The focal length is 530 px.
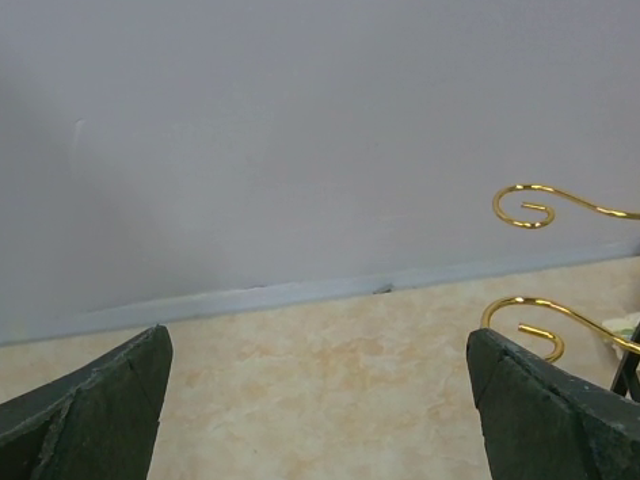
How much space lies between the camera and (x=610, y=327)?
22.12 inches

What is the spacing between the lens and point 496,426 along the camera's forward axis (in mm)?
122

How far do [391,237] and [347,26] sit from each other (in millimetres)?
256

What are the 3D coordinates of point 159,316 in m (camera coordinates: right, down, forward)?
(-0.202, 0.097, 0.660)

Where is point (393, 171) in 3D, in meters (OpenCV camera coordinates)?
(0.082, -0.075, 0.594)

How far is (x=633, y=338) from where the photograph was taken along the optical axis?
396mm

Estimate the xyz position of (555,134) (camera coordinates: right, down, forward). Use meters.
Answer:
(0.257, -0.114, 0.586)

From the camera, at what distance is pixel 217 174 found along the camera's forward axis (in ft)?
1.873

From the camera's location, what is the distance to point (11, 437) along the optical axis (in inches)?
2.92

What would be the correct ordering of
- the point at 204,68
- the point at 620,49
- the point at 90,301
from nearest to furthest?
the point at 204,68 → the point at 620,49 → the point at 90,301

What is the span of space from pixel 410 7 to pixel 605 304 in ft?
1.315

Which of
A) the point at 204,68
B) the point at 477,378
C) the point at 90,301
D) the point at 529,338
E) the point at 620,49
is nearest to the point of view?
the point at 477,378

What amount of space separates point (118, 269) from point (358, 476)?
36.8cm

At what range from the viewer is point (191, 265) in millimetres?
642

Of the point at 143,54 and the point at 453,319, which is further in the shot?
the point at 453,319

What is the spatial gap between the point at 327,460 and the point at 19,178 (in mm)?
422

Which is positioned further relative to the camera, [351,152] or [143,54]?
[351,152]

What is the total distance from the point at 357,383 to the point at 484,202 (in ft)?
0.858

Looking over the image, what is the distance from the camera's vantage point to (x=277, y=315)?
643mm

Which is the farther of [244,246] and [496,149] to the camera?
[244,246]

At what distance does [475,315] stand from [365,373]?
0.153m

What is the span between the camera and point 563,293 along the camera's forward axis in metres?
0.633

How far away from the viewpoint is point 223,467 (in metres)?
0.495
